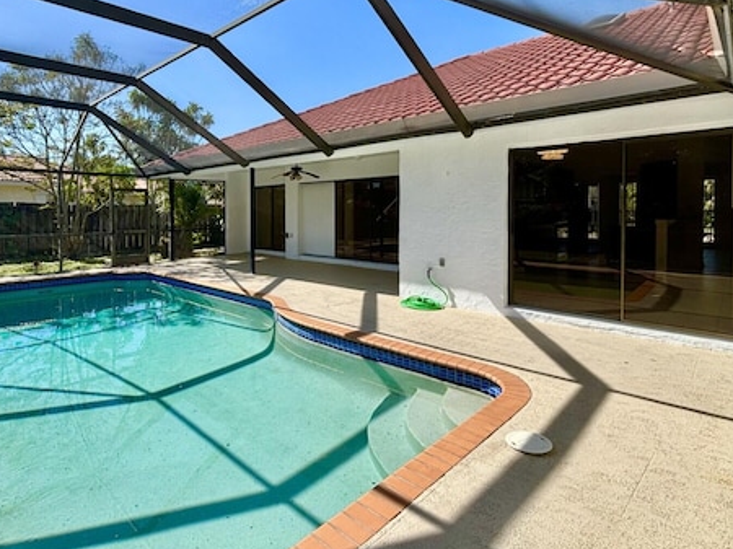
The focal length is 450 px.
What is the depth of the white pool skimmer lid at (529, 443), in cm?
315.2
